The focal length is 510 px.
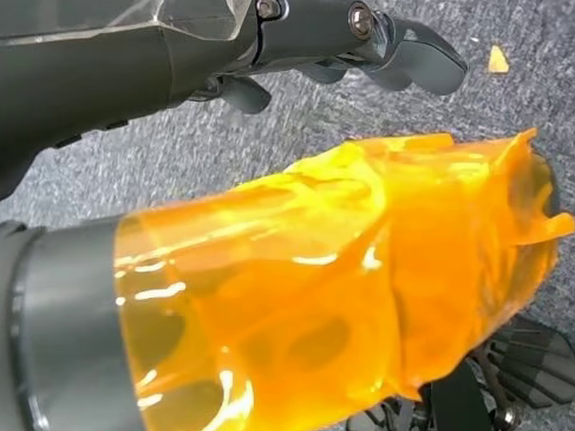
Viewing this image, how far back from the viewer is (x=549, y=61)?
533 mm

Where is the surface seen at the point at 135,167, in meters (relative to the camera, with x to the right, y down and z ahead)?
(-0.266, -0.086, 0.926)

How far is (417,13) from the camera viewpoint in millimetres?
619

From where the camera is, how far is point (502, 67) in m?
0.562

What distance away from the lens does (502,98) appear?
563mm

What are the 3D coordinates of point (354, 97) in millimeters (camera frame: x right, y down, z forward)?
(91, -157, 672)

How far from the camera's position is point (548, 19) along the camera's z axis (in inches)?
20.96

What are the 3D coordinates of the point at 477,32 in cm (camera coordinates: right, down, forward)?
(22.3, -21.4, 57.8)

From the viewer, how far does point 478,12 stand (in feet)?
1.890

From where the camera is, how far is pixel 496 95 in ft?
1.861

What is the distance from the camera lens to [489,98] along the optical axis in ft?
1.873

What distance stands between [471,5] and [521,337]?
1.266 ft

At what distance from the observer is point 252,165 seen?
777 millimetres
